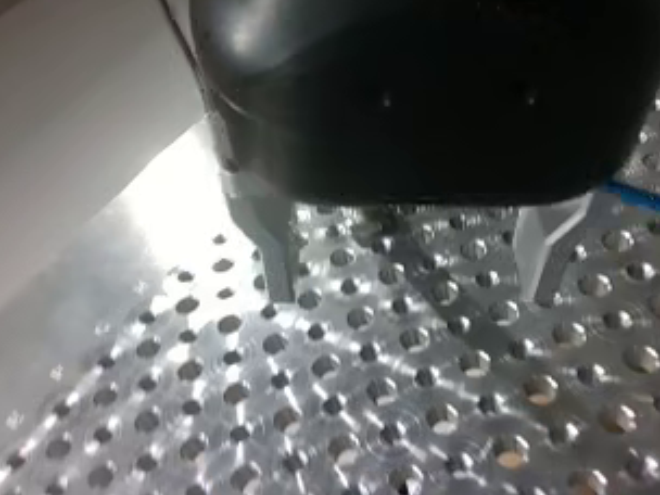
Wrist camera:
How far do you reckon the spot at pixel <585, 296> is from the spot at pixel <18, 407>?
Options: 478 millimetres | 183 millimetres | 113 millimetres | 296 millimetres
183 millimetres
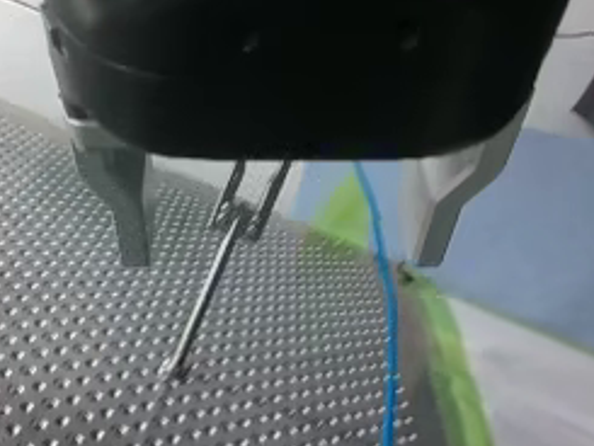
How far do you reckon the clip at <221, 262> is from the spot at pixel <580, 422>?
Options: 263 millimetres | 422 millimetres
422 millimetres
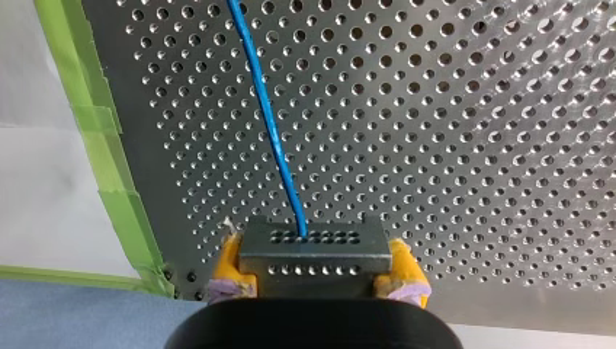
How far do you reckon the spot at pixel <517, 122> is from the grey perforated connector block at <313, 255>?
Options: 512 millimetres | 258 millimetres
258 millimetres
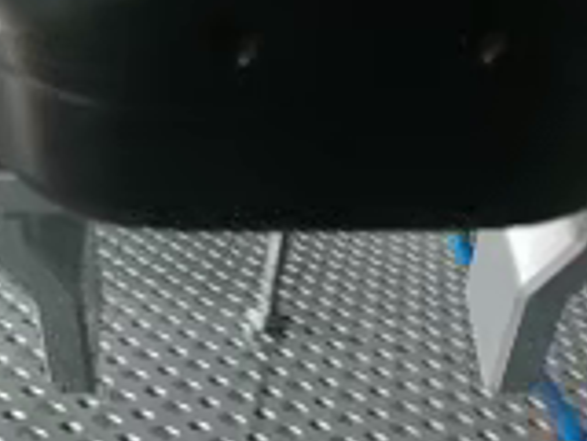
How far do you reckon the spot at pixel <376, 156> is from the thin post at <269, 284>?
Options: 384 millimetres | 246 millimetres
384 millimetres
